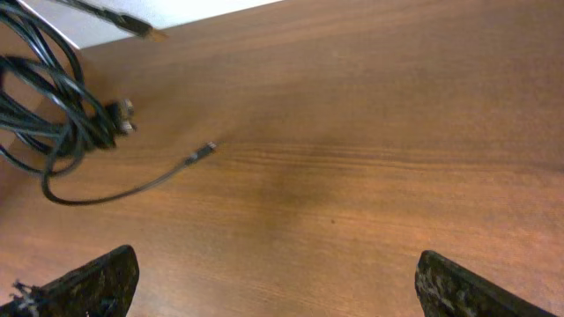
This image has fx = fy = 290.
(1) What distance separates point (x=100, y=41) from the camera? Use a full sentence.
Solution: The distance between the lens and point (x=100, y=41) is 92.3 centimetres.
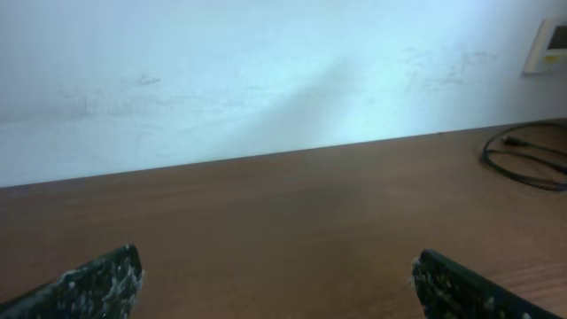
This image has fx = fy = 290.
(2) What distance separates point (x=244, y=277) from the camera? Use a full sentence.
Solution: The distance between the lens and point (x=244, y=277) is 35.2 centimetres.
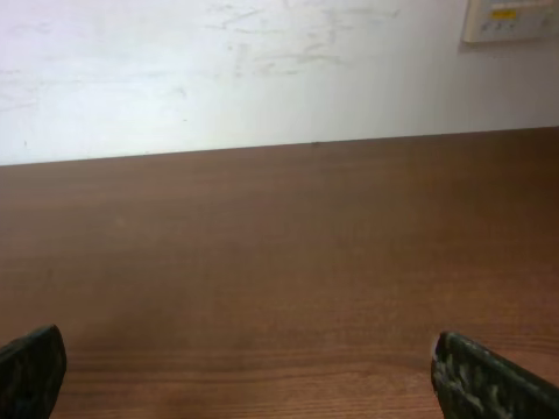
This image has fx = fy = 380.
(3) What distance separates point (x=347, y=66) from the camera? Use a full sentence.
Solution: The distance between the lens and point (x=347, y=66) is 57.7 centimetres.
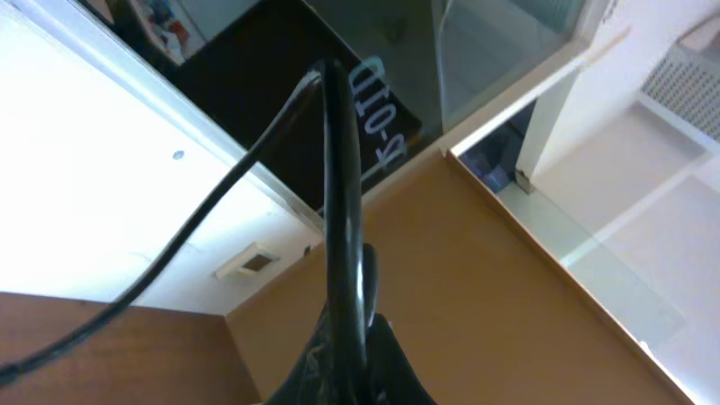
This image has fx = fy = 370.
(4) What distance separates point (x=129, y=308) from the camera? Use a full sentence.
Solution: The distance between the lens and point (x=129, y=308) is 74.8 centimetres.
